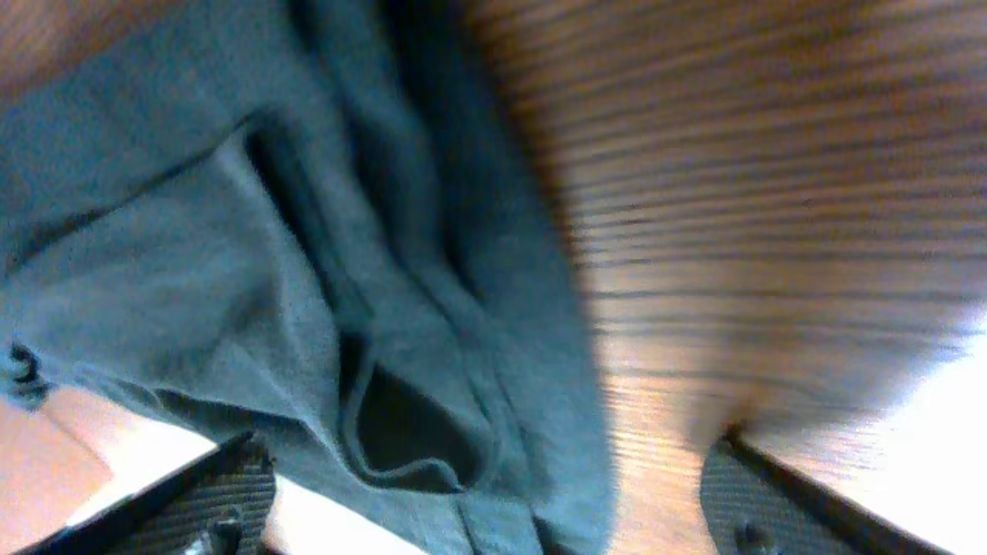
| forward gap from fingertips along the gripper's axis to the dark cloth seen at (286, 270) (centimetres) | 2.6 |
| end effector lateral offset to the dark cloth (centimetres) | left by 4.4 |
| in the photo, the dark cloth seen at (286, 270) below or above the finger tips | above |
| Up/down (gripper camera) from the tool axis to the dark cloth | up |
